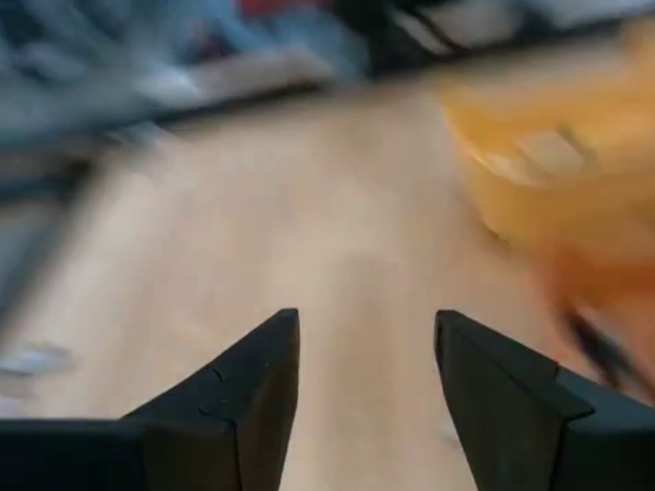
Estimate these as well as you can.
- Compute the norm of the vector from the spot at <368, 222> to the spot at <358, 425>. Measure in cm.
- 17.9 cm.
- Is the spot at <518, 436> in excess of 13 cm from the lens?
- No.
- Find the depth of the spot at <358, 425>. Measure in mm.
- 266 mm.
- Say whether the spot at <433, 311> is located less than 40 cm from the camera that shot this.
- Yes.
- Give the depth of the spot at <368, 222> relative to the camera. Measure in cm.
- 39.1 cm.
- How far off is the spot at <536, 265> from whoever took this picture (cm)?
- 31.6 cm.
